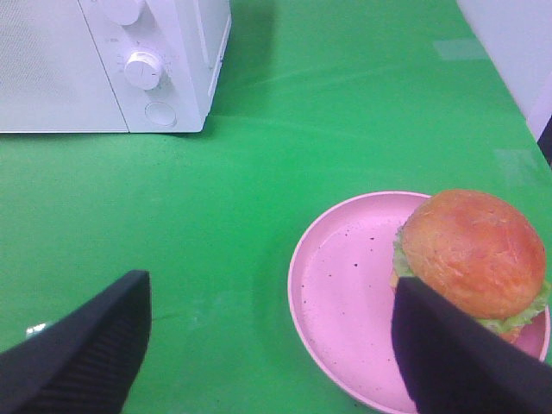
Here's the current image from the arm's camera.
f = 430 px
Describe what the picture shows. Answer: A burger sits on the right side of a pink plate on a green surface, with a white object with round knobs at the upper left and dark gripper fingers at the bottom.
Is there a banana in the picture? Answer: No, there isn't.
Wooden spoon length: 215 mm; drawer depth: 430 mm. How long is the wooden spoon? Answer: The wooden spoon is 215 mm long.
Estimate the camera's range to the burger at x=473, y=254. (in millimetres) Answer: 309 millimeters
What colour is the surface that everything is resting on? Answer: The surface is green.
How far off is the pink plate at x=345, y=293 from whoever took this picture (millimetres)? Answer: 385 millimeters
